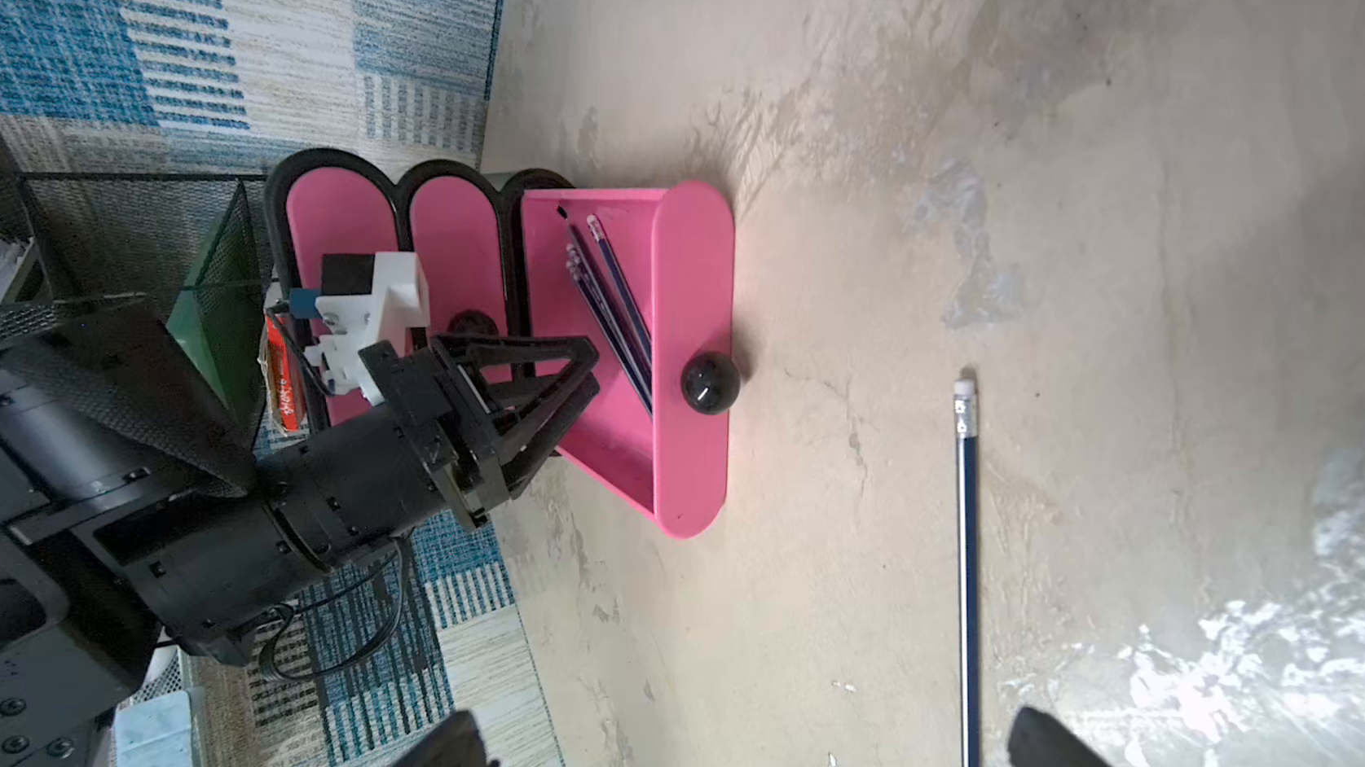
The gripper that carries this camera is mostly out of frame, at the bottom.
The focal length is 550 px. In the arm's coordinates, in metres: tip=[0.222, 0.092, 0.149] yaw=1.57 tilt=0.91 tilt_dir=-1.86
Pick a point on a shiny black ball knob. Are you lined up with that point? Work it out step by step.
Shiny black ball knob: pixel (710, 382)
Spot straight below the gripper: (1083, 537)
Error right in the picture: about -0.161 m
Error up in the picture: about 0.032 m
Picture right, in the arm's axes = (cos(yaw), sin(yaw)) = (cos(1.57), sin(1.57)) = (0.001, 1.000)
Picture up, in the arm's axes = (-sin(yaw), cos(yaw)) = (-1.000, 0.001)
Move = error right * picture right + error up * picture up = -0.161 * (0.001, 1.000) + 0.032 * (-1.000, 0.001) = (-0.032, -0.161) m
New position = tip + move = (0.222, 0.092) + (-0.032, -0.161) = (0.190, -0.069) m
Distance to move = sqrt((-0.032)^2 + (-0.161)^2) = 0.164 m
Lined up (within 0.02 m)? 0.164 >= 0.02, so no
